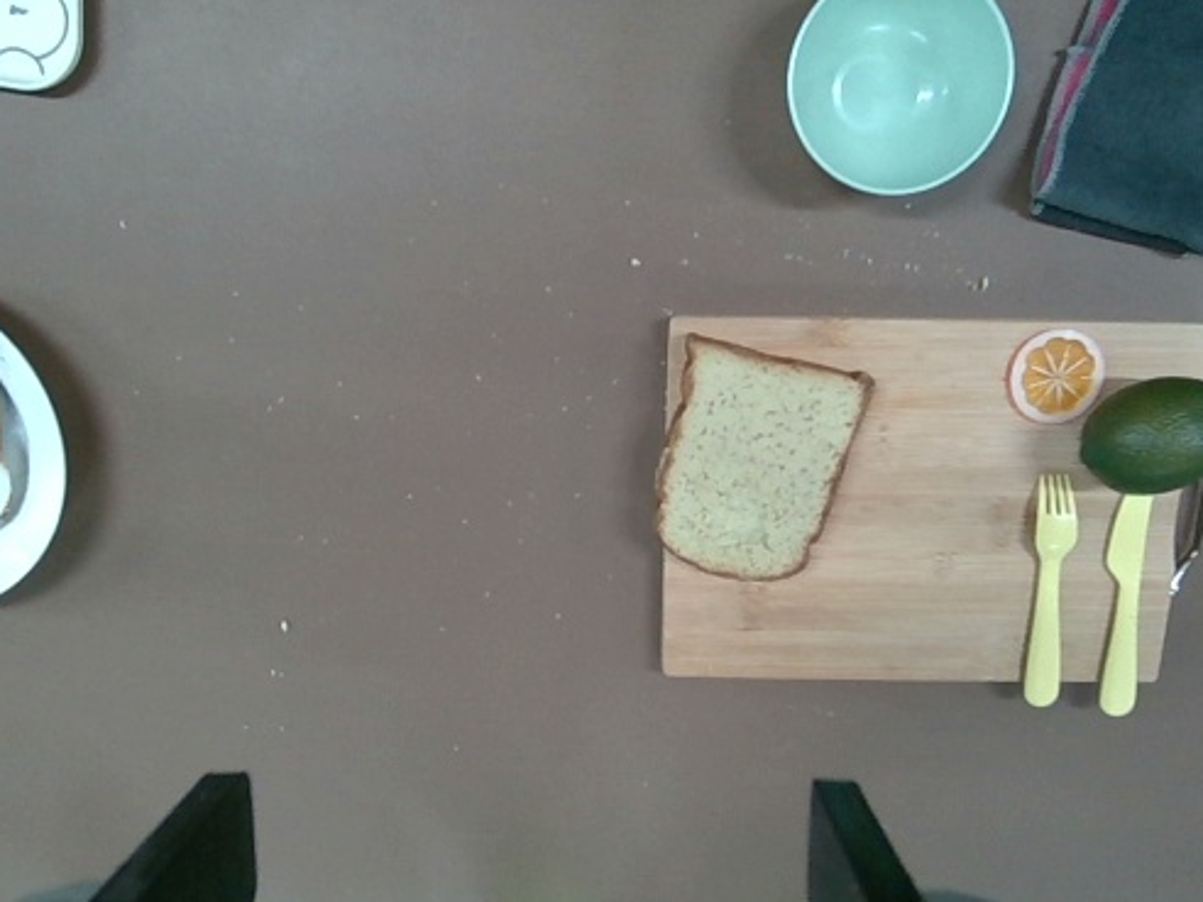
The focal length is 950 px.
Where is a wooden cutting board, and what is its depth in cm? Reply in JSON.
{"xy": [915, 587], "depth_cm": 61.3}
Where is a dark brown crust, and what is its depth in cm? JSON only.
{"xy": [690, 338], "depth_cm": 57.1}
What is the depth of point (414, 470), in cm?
62.1
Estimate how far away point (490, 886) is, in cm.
69.4
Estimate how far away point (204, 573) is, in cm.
64.3
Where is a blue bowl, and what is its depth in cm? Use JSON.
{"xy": [903, 52], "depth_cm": 53.3}
